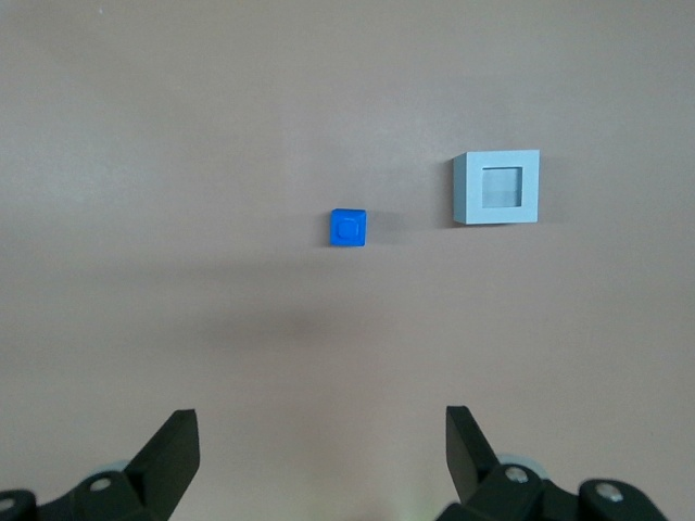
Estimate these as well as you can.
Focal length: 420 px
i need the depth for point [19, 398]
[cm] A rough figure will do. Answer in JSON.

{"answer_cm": 67}

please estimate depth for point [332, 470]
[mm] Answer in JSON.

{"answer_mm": 679}

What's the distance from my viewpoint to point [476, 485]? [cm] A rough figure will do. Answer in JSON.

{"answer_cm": 11}

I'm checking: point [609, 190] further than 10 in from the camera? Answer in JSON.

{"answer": true}

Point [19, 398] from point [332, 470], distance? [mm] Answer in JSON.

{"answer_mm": 523}

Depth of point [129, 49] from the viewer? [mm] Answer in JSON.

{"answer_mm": 588}

